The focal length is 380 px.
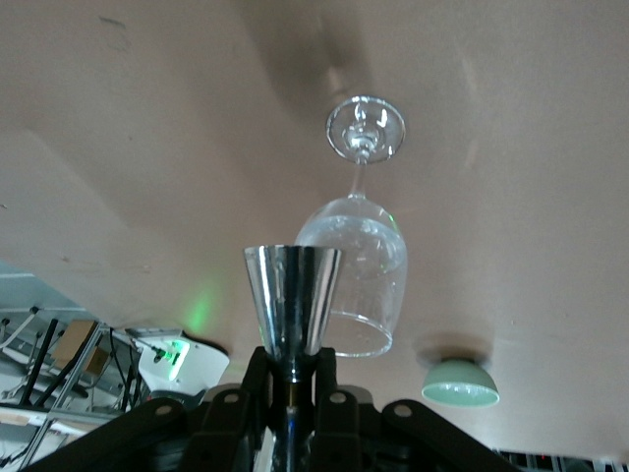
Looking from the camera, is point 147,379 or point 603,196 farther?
point 147,379

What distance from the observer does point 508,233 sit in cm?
41.3

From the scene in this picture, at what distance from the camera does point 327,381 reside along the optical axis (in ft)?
0.432

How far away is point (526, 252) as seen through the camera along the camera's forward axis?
43.2 cm

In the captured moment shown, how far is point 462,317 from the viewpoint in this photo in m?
0.572

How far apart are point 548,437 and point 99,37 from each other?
1.252m

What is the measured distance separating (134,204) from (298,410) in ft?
1.374

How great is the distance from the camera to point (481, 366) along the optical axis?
27.68 inches

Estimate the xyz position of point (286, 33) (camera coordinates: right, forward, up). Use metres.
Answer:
(-0.023, 0.282, 0.154)

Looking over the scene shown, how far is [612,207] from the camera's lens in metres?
0.362

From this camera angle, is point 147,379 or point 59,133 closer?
point 59,133

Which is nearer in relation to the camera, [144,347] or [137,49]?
[137,49]

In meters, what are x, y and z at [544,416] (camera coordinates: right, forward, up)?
(0.527, 0.874, -0.408)

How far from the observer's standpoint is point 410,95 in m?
0.305

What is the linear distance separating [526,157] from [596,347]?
0.420 meters

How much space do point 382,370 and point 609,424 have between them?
21.13 inches

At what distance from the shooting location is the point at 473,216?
15.81 inches

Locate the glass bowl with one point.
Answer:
(359, 271)
